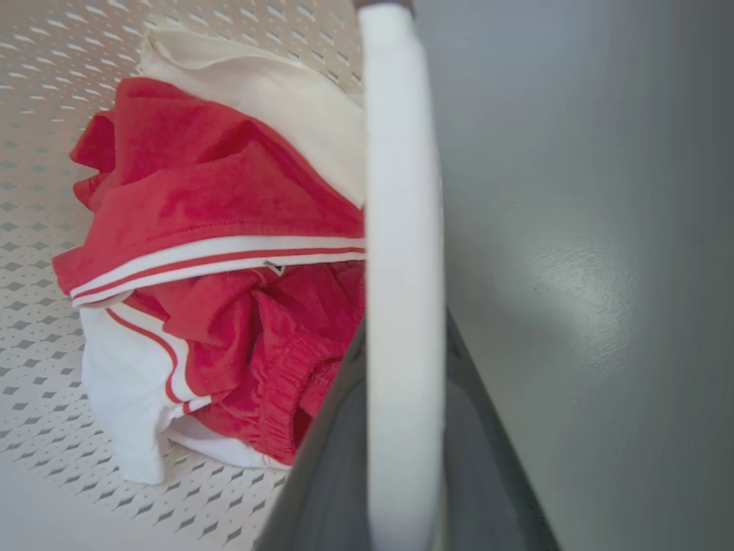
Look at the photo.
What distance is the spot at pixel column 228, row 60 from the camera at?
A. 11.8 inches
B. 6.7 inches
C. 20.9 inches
B
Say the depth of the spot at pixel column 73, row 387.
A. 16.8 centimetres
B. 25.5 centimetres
B
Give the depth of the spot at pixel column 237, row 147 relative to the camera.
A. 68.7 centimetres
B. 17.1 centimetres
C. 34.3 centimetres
B
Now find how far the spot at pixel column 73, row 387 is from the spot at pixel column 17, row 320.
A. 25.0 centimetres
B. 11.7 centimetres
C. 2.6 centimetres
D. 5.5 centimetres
D
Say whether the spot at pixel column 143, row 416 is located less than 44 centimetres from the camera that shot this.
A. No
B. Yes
B
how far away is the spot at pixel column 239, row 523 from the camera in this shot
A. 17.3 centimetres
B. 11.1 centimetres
A
